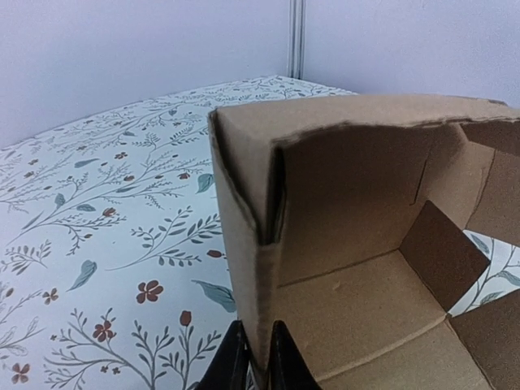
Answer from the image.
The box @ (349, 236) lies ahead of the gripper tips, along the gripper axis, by 0.05 m.
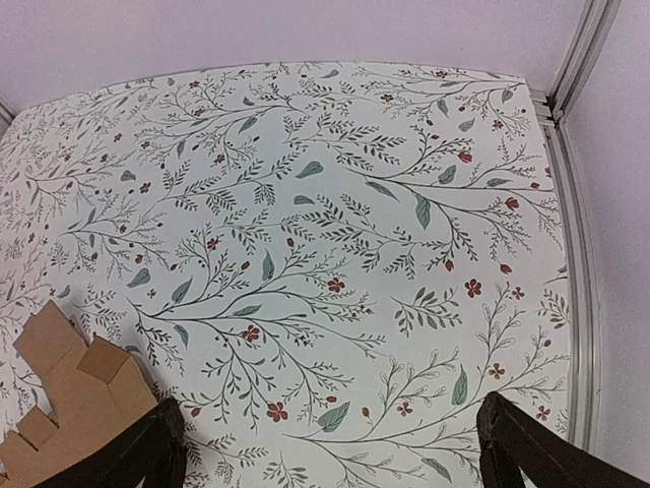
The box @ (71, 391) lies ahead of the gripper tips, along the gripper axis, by 0.14 m.
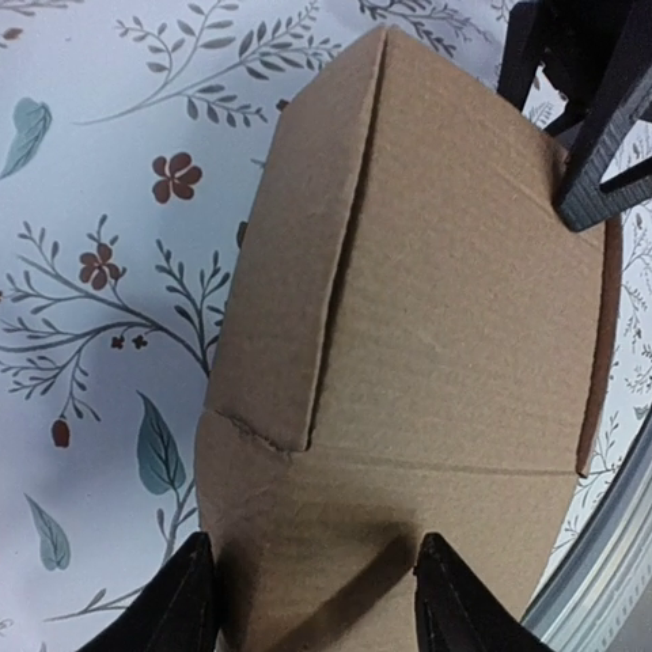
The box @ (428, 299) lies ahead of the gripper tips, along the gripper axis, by 0.03 m.
